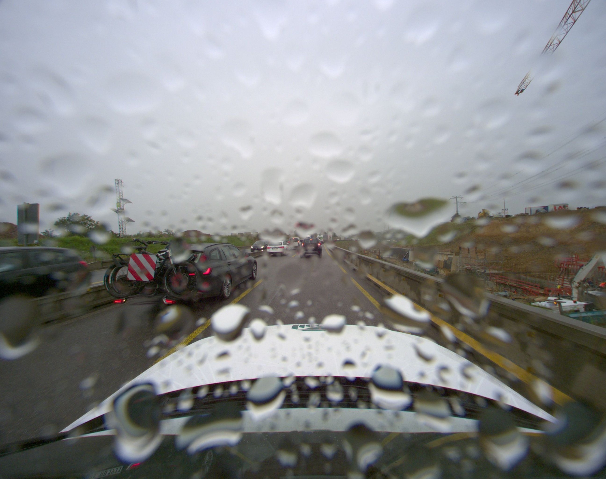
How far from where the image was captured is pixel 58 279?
137 inches

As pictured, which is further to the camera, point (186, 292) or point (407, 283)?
point (407, 283)

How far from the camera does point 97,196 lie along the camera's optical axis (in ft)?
12.3

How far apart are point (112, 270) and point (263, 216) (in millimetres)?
16468

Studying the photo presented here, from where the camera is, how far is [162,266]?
13.7 feet

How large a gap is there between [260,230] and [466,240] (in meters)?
70.9

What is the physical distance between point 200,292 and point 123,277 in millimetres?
1311

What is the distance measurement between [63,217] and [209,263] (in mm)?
2391

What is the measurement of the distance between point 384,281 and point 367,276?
1.72 m

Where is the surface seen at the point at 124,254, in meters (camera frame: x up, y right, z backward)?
(-0.28, -3.23, -4.00)

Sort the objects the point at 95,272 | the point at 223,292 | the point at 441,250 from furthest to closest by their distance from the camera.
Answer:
the point at 441,250 > the point at 223,292 > the point at 95,272

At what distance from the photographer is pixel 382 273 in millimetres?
6774

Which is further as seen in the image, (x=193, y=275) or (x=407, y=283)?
(x=407, y=283)

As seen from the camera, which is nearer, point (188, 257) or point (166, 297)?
point (166, 297)

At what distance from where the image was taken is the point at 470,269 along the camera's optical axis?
52.1m

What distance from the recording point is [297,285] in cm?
751

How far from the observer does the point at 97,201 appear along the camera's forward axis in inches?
149

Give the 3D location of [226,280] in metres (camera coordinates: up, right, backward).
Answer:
(-0.90, -1.75, -4.92)

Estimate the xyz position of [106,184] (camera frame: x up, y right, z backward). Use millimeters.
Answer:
(899, -3422, -3871)

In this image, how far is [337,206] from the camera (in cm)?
6362

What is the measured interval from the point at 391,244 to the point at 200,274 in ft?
17.8

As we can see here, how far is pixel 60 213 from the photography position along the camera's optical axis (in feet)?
11.7

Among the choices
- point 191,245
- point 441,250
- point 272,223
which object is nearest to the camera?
point 191,245
